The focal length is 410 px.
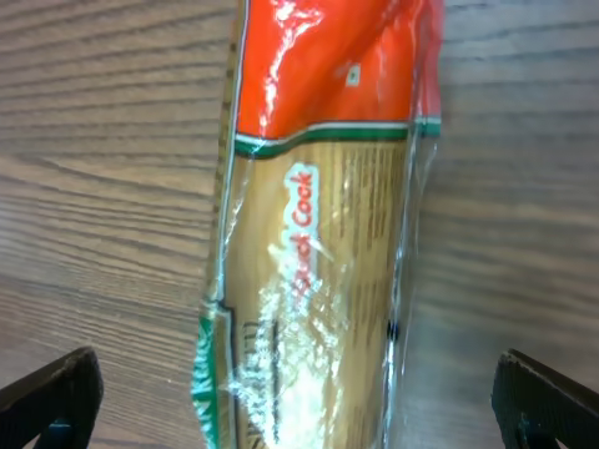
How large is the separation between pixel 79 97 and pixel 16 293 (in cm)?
13.1

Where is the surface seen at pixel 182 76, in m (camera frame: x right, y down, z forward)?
(-0.051, -0.064, 0.174)

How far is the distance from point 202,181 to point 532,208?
0.135 m

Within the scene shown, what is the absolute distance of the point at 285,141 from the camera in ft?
0.342

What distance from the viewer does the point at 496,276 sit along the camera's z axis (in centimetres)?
15.9

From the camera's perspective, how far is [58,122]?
0.199 m

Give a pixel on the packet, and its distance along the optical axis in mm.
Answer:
(323, 213), 109 mm

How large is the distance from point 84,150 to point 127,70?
0.048 m

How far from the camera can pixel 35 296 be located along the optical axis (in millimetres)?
237

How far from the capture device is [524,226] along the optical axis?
15.1 centimetres

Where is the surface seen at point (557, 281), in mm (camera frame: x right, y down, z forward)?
(97, 21, 153)

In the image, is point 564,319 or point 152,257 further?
point 152,257

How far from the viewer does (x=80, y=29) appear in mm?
182

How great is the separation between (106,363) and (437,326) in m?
0.186

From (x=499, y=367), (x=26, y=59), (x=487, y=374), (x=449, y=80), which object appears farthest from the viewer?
(x=26, y=59)

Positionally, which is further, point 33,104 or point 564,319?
point 33,104

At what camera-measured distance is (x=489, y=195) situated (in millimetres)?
152

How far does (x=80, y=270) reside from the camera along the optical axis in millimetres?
221
